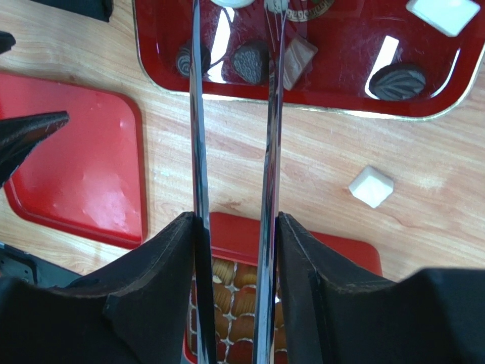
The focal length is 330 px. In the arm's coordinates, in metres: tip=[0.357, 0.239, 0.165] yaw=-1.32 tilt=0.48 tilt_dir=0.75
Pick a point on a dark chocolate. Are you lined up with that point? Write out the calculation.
Dark chocolate: at (397, 84)
Where the gripper would land: (277, 125)
Error right in the picture ≈ 0.084 m
Error up in the picture ≈ 0.041 m
Picture right, in the arm's axes = (cos(yaw), sin(yaw)) = (cos(-1.32), sin(-1.32)) = (0.248, -0.969)
Picture up, in the arm's axes = (-sin(yaw), cos(yaw)) = (0.969, 0.248)
Move = error right × picture right + error up × picture up = 0.084 × (0.248, -0.969) + 0.041 × (0.969, 0.248) = (0.061, -0.071) m
Target = tip + move = (0.357, 0.239) + (0.061, -0.071) = (0.418, 0.168) m
Length of the move = √(0.061² + (-0.071)²) = 0.094 m
Lined up (within 0.02 m)? 0.094 ≥ 0.02, so no
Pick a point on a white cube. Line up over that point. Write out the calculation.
White cube: at (372, 185)
Where the gripper would land: (277, 125)
Error right in the picture ≈ 0.082 m
Error up in the picture ≈ -0.042 m
Picture right, in the arm's axes = (cos(yaw), sin(yaw)) = (cos(-1.32), sin(-1.32)) = (0.248, -0.969)
Picture up, in the arm's axes = (-sin(yaw), cos(yaw)) = (0.969, 0.248)
Move = error right × picture right + error up × picture up = 0.082 × (0.248, -0.969) + (-0.042) × (0.969, 0.248) = (-0.020, -0.090) m
Target = tip + move = (0.357, 0.239) + (-0.020, -0.090) = (0.337, 0.149) m
Length of the move = √((-0.020)² + (-0.090)²) = 0.092 m
Already lined up (within 0.02 m)? 0.092 ≥ 0.02, so no
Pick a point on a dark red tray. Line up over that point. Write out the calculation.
Dark red tray: at (350, 32)
Where the gripper would land: (277, 125)
Error right in the picture ≈ 0.049 m
Error up in the picture ≈ 0.073 m
Picture right, in the arm's axes = (cos(yaw), sin(yaw)) = (cos(-1.32), sin(-1.32)) = (0.248, -0.969)
Picture up, in the arm's axes = (-sin(yaw), cos(yaw)) = (0.969, 0.248)
Move = error right × picture right + error up × picture up = 0.049 × (0.248, -0.969) + 0.073 × (0.969, 0.248) = (0.083, -0.029) m
Target = tip + move = (0.357, 0.239) + (0.083, -0.029) = (0.440, 0.210) m
Length of the move = √(0.083² + (-0.029)²) = 0.088 m
Already lined up (within 0.02 m)? 0.088 ≥ 0.02, so no
